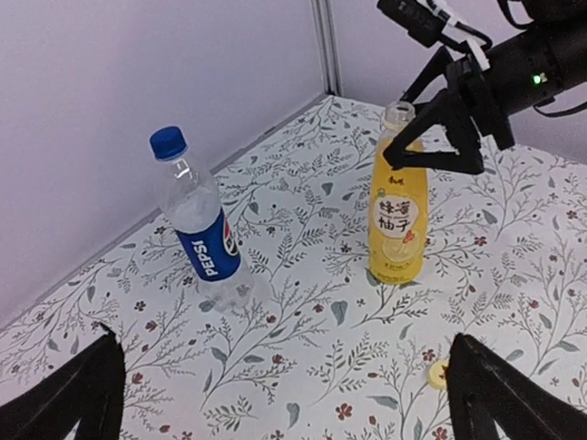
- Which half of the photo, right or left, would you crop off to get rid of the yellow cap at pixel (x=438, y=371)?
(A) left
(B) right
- (B)
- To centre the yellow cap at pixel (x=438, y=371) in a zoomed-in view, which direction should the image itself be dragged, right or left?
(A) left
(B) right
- (A)
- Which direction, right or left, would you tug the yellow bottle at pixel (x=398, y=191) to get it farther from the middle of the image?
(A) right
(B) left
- (A)
